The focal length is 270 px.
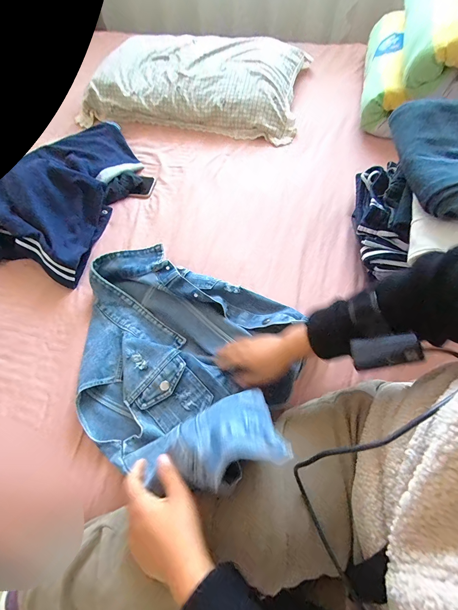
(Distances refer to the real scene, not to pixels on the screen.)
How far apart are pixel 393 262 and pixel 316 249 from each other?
0.656ft

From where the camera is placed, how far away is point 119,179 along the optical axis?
0.754 meters

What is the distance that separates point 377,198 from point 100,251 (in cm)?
64.4

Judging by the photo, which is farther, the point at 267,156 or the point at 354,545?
the point at 267,156

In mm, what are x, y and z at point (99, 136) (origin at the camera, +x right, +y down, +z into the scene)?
(-392, -511, 832)

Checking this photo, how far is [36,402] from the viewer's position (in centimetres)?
51.8

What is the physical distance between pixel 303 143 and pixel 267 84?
0.212 metres

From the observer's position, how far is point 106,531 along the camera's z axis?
35.7cm

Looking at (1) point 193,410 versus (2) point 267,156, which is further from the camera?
(2) point 267,156

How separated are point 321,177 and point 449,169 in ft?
1.244

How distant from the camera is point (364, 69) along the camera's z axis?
3.141ft

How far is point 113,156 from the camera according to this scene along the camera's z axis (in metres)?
0.809

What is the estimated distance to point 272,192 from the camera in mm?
761

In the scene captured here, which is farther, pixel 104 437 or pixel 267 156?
pixel 267 156

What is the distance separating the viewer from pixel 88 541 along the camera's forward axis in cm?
36.8

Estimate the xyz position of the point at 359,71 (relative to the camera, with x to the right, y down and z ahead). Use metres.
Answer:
(0.464, -0.832, 0.978)

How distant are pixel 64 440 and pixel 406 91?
112.8 centimetres

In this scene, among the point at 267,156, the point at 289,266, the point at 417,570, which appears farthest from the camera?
the point at 267,156

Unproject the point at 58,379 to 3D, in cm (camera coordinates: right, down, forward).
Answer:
(-33.6, 14.6, 54.1)

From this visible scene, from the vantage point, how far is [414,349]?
293 millimetres

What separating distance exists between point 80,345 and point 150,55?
39.16 inches

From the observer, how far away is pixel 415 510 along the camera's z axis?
0.578ft

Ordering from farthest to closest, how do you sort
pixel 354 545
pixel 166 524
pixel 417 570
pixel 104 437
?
pixel 104 437, pixel 354 545, pixel 166 524, pixel 417 570
